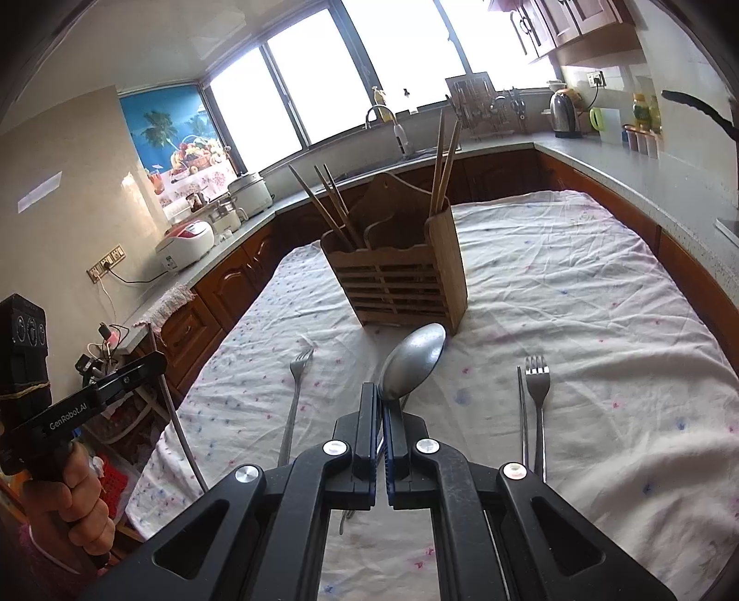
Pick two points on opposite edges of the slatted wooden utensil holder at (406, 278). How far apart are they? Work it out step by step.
True size ≈ 18.8 cm
Edge pixels: (376, 176), (405, 325)
Apparent size = sqrt((405 - 376)^2 + (325 - 176)^2) = 152 px
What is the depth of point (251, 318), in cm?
56.0
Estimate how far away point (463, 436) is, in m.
0.22
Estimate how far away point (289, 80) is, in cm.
154.2
